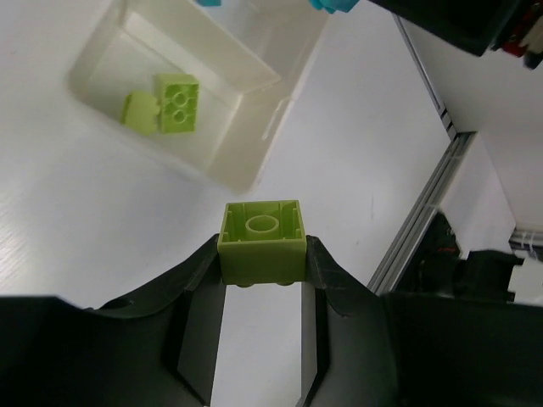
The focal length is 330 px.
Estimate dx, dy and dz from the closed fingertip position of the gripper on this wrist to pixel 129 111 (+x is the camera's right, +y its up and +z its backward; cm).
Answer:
(-10.4, 9.0, -10.7)

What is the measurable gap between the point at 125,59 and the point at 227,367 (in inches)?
12.49

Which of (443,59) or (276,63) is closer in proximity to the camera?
(276,63)

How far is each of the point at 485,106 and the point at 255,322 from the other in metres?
0.524

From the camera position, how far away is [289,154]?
386mm

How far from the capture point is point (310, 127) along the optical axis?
402 mm

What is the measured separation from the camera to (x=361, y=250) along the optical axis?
46.6cm

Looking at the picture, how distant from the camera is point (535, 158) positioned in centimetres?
58.4

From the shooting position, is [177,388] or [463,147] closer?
[177,388]

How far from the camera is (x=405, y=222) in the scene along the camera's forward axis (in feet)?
1.710

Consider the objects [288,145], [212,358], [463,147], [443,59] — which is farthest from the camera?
[463,147]

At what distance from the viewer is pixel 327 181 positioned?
42.2 cm

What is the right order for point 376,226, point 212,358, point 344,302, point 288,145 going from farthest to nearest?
point 376,226
point 288,145
point 212,358
point 344,302

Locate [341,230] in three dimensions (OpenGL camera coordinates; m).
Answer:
(0.092, -0.031, -0.442)

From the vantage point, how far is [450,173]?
580mm

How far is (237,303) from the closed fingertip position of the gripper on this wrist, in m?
0.229

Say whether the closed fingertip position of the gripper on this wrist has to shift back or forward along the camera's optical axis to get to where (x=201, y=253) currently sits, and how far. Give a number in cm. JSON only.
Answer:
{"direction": "back", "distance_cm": 3.1}

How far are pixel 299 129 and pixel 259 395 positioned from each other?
1.027 ft

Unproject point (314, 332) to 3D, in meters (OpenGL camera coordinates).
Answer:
(0.010, -0.029, -0.076)

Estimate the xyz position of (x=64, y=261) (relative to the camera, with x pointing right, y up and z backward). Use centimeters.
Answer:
(-16.6, -4.4, -26.6)

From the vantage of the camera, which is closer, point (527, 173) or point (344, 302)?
point (344, 302)

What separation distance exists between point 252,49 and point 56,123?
20.0 centimetres

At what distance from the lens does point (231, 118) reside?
0.338 metres

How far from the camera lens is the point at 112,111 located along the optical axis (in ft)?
0.909

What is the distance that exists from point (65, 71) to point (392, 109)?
1.343 ft

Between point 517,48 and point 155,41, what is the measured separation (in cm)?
27.3

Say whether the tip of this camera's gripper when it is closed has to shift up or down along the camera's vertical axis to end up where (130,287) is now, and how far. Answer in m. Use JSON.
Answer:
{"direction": "down", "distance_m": 0.056}
